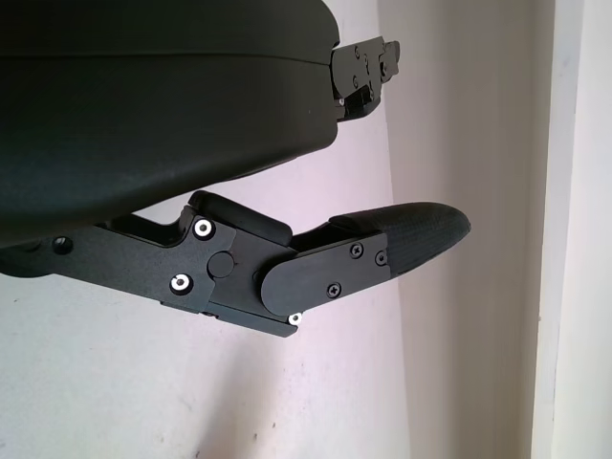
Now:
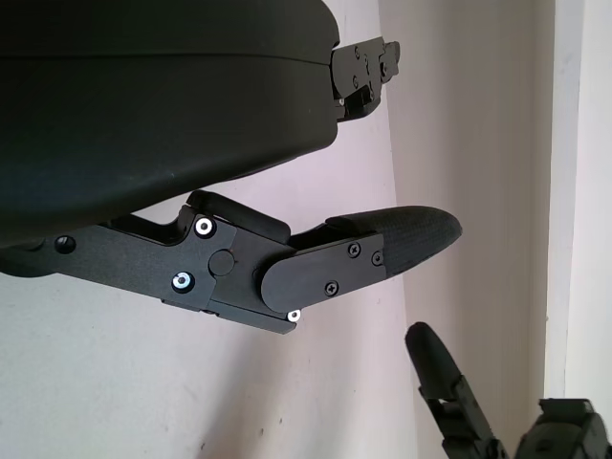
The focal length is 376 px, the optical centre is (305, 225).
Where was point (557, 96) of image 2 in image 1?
[553, 101]
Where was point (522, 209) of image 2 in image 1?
[517, 213]
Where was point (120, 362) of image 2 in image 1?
[116, 379]
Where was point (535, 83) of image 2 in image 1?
[533, 88]
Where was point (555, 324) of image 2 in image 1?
[547, 326]
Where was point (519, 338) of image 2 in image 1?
[512, 338]
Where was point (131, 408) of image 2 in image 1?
[127, 422]
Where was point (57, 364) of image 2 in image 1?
[56, 385]
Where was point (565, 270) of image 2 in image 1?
[558, 273]
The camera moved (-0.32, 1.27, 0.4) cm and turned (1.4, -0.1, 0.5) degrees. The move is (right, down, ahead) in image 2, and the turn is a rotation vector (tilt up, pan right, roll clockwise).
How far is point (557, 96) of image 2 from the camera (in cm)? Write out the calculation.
Same point in image 1: (553, 101)
Lens distortion: small
Without the rotation = (553, 101) rotated by (-1.4, 0.1, -0.5) degrees = (551, 109)
Shift in y = 109 - 96 = 13 px
Pixels from centre = 109 - 225 = -116 px
Depth = (focal length × move down - pixels from centre × move ahead) / shift = (376 × 1.27 - (-116) × 0.4) / 13 = (477.52 - (-46.4)) / 13 = 523.92 / 13 = 40.3 cm
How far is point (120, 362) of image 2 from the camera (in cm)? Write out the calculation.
Same point in image 1: (116, 379)
Lens distortion: small
Without the rotation = (116, 379) rotated by (-1.4, 0.1, -0.5) degrees = (116, 391)
Shift in y = 391 - 362 = 29 px
Pixels from centre = 391 - 225 = 166 px
Depth = (focal length × move down - pixels from centre × move ahead) / shift = (376 × 1.27 - 166 × 0.4) / 29 = (477.52 - 66.4) / 29 = 411.12 / 29 = 14.2 cm
